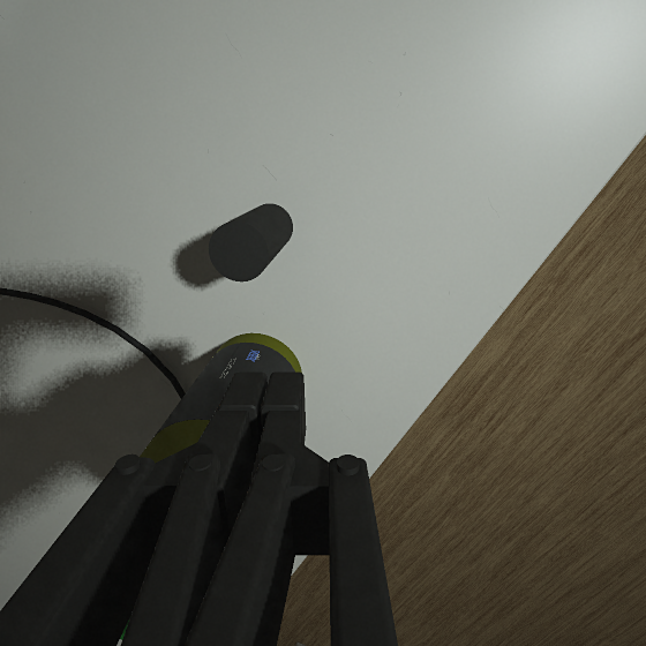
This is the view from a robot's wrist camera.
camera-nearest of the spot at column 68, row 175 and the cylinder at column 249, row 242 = the cylinder at column 249, row 242
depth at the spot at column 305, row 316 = 0.27 metres
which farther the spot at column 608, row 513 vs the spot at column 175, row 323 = the spot at column 608, row 513
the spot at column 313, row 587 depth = 1.39 metres
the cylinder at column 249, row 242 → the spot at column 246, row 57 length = 0.11 metres
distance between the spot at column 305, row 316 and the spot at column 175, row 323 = 0.09 metres
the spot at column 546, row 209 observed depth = 0.23 metres
